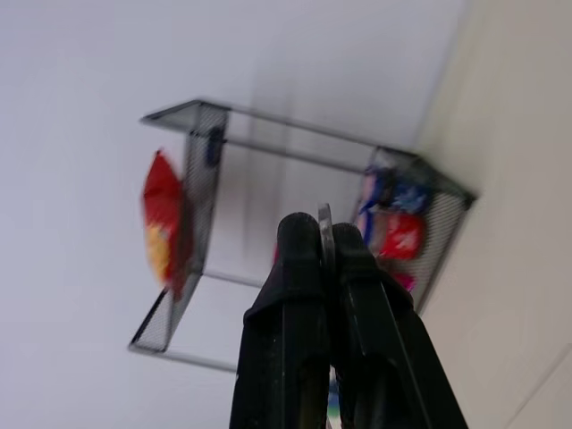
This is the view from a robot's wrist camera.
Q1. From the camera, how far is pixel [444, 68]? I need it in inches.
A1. 20.1in

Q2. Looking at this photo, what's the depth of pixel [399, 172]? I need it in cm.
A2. 43.7cm

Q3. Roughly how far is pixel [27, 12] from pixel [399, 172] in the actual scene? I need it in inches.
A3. 22.5in

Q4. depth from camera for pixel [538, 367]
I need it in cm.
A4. 24.3cm

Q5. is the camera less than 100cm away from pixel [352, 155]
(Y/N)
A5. Y

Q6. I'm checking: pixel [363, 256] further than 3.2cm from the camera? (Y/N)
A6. Y

